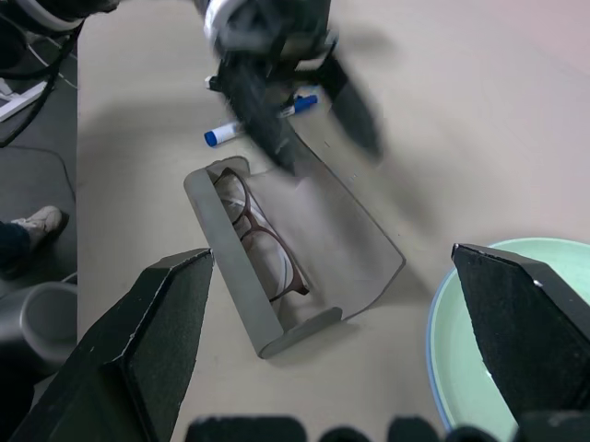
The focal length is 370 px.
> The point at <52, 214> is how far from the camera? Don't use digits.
One hundred fifteen centimetres
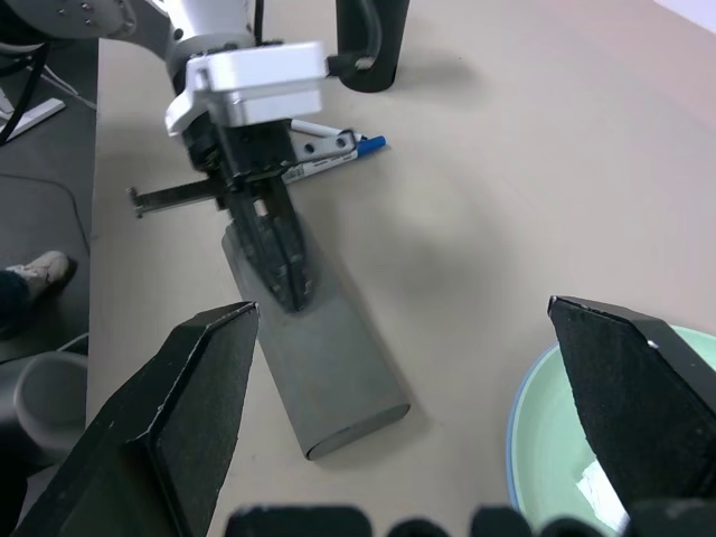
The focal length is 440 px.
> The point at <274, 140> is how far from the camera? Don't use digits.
Twenty-four centimetres
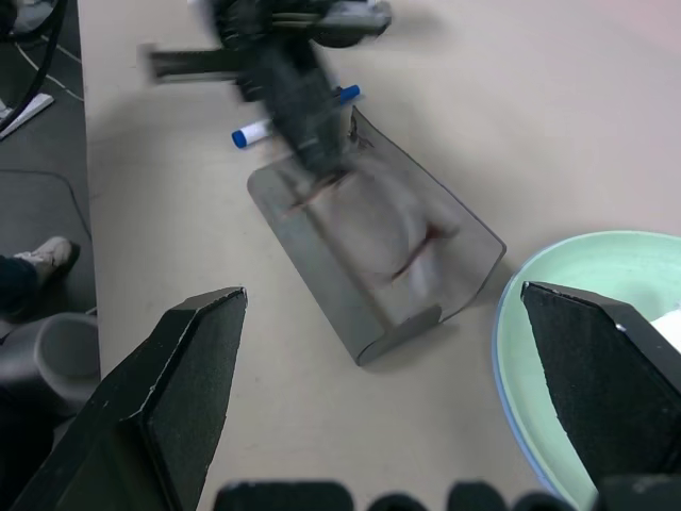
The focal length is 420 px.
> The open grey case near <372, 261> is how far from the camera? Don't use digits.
Twenty-six centimetres
